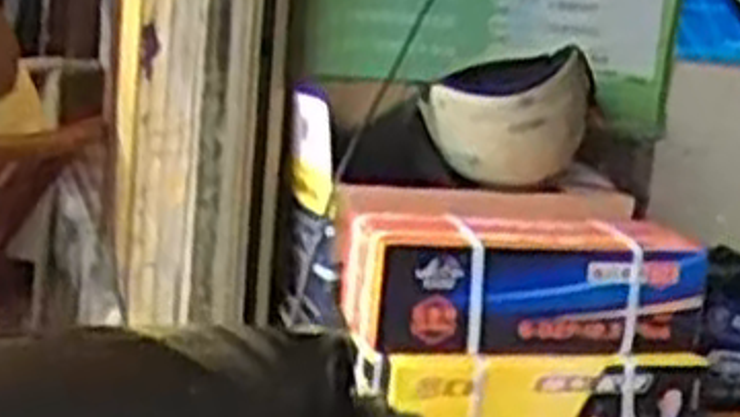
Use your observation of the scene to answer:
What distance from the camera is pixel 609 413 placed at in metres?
1.725

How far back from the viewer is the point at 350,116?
1923 millimetres

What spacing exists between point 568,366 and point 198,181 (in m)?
0.641

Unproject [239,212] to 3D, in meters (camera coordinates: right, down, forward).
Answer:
(-0.188, 0.007, 2.066)

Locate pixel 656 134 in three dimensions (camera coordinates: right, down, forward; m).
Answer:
(0.469, -0.122, 2.262)

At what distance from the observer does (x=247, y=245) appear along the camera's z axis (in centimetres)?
207.0

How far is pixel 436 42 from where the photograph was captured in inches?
81.32

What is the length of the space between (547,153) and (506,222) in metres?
0.123

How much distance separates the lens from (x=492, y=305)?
1688mm

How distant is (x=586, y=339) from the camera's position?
1731 millimetres

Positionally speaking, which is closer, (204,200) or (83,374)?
(83,374)

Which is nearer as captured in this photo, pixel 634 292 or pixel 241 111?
pixel 634 292

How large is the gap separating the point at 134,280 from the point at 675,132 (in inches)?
35.14

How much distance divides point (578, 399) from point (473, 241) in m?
0.235

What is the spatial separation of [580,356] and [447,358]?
181mm

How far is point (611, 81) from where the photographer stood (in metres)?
2.138

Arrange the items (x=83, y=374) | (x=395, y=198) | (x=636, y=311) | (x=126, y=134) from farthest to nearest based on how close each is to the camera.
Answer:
(x=126, y=134), (x=395, y=198), (x=636, y=311), (x=83, y=374)

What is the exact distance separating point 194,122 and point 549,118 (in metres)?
0.539

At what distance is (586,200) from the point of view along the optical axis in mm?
1928

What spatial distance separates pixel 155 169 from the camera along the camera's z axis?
222.8 cm

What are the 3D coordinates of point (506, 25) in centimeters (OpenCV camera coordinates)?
(21.0, -28.0, 214.3)

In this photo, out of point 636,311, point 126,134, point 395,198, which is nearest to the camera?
point 636,311

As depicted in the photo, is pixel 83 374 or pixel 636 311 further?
pixel 636 311
